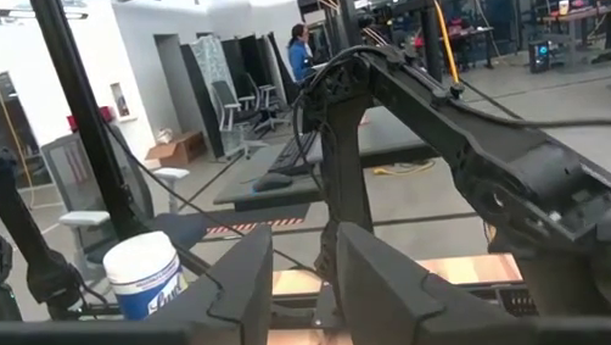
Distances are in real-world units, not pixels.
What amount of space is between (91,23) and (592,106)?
5.780 metres

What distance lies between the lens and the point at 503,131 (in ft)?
1.109

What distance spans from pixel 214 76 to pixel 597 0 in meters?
4.703

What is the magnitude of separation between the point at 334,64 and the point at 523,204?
243mm

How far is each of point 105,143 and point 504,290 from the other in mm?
651

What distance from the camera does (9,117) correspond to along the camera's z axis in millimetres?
4465

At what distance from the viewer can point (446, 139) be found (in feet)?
1.169

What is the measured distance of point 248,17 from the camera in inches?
218.22

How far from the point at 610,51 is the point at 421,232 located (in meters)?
4.251

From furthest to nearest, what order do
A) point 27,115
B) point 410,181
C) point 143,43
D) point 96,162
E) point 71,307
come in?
point 143,43, point 27,115, point 410,181, point 71,307, point 96,162

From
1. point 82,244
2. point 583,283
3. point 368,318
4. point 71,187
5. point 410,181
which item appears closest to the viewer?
point 368,318

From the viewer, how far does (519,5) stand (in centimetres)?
533.1

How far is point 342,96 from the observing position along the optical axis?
46.7 centimetres

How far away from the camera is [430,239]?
248.7 cm

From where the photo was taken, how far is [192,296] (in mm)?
63

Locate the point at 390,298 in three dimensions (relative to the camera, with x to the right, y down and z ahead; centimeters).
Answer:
(1.5, 2.3, 7.2)

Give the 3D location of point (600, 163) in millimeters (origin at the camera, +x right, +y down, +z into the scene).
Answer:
(2121, -62, 3019)

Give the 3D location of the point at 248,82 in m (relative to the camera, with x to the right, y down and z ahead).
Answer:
(-0.824, -1.298, 5.626)

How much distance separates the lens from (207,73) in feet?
17.034

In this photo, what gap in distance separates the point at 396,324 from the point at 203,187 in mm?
4251

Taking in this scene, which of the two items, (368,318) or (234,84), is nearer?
(368,318)

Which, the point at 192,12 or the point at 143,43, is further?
the point at 192,12

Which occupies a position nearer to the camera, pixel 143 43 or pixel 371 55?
pixel 371 55
